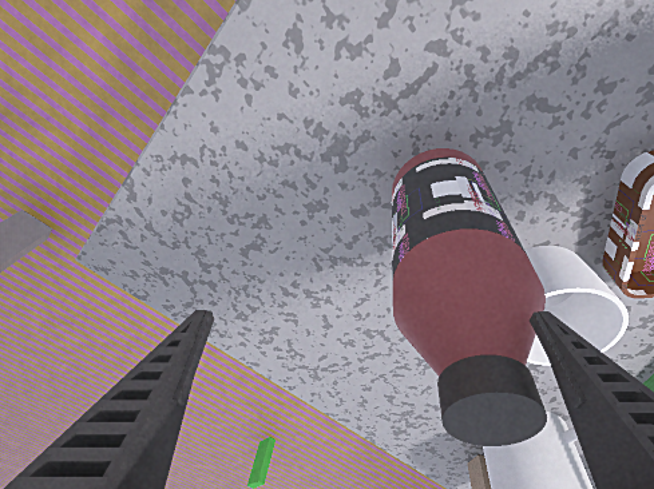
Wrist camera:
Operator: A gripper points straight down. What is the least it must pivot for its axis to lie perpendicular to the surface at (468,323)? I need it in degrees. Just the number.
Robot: 61
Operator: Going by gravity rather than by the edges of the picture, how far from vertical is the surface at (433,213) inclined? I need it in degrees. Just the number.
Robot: 0
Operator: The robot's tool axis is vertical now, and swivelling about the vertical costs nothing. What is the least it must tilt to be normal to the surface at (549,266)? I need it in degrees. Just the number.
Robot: 85
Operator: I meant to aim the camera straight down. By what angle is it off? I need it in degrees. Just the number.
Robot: 36
